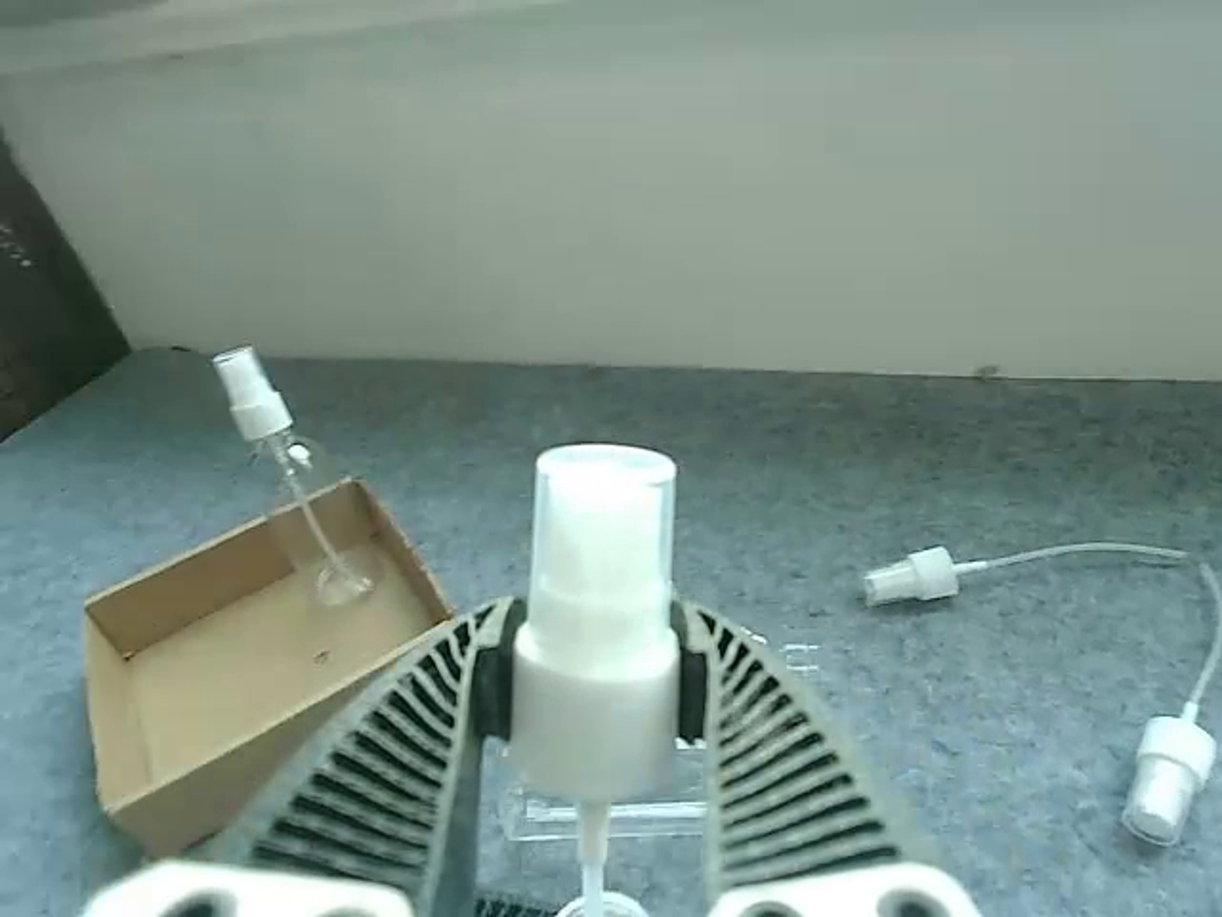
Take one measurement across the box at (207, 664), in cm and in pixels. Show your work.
True span ≈ 17.9 cm
Opposite edges: (95, 767), (381, 507)
Apparent span = √((381 − 95)² + (767 − 507)²) = 387 px
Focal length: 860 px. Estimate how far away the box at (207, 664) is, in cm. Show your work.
Depth = focal length × true span / apparent span = 860 × 17.9 / 387 = 39.8 cm
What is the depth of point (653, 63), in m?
0.478
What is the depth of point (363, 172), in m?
0.586
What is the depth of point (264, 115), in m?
0.580
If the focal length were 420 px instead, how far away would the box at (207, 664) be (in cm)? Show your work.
Depth = focal length × true span / apparent span = 420 × 17.9 / 387 = 19.4 cm
